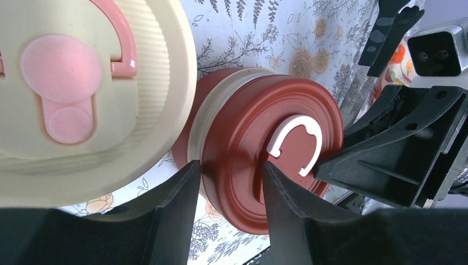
Q: Can you confirm the jaws are lined up with the cream lid at (x=149, y=110) to within 3 centimetres?
A: Nope.
